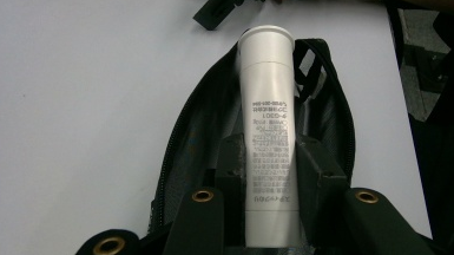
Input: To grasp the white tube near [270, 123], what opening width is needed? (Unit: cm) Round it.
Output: 2 cm.
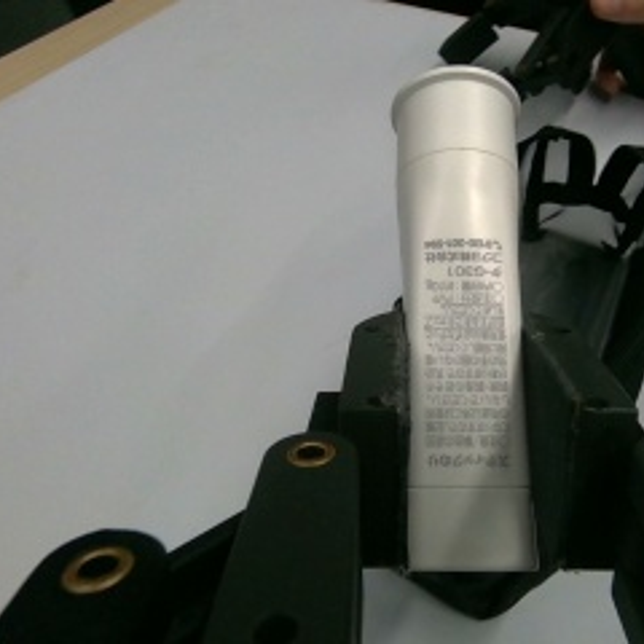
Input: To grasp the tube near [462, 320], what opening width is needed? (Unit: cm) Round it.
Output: 2 cm.
